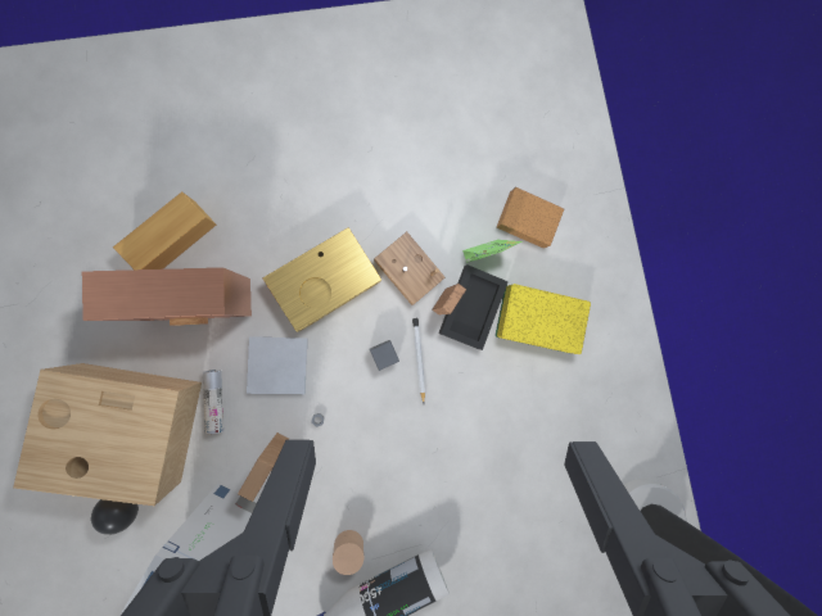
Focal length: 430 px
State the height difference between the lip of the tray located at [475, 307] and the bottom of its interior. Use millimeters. 8 millimetres
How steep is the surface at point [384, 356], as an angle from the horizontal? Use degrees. 0°
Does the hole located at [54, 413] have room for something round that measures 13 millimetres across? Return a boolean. true
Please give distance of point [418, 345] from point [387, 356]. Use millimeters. 42 millimetres
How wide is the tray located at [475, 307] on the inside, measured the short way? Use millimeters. 37 millimetres
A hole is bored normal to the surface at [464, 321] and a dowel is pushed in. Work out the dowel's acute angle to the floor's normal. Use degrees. 0°
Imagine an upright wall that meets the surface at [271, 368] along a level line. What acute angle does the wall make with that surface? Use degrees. 90°
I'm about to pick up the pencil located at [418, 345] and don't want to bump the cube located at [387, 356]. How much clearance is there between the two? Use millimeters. 21 millimetres
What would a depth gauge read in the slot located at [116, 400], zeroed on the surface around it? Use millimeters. 4 millimetres
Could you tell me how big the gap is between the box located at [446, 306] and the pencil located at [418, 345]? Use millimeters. 19 millimetres
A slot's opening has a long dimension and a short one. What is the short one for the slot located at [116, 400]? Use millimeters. 13 millimetres
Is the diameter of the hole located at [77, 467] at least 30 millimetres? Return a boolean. false
